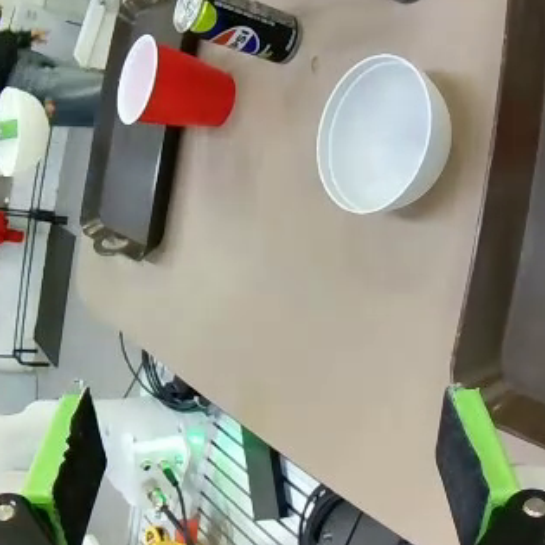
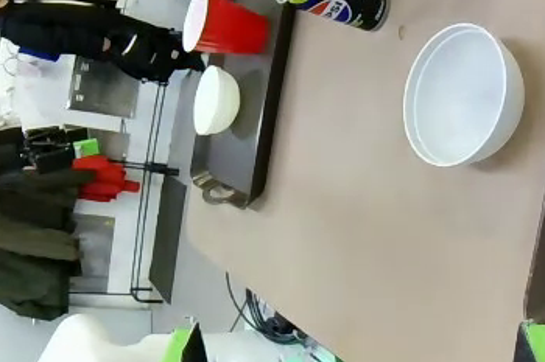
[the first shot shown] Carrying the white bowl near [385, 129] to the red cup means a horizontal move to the left in the frame.
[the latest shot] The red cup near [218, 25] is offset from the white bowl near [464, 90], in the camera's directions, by 28.3 cm to the left, 14.0 cm up and 29.1 cm forward.
